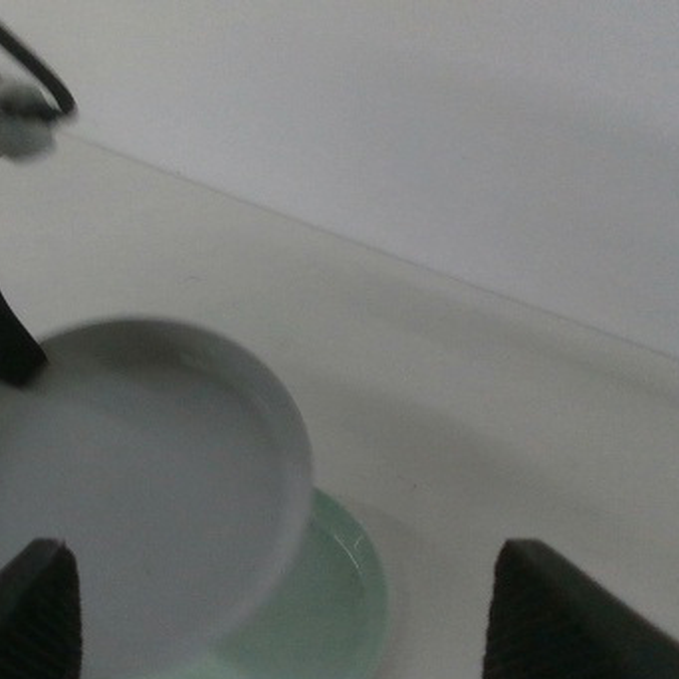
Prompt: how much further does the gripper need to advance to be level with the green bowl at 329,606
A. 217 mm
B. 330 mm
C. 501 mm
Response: B

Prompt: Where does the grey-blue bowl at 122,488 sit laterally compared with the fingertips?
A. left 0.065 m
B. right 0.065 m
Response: A

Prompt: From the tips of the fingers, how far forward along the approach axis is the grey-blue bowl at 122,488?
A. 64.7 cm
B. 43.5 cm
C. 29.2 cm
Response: C

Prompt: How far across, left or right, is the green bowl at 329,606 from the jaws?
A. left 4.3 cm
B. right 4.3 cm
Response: B

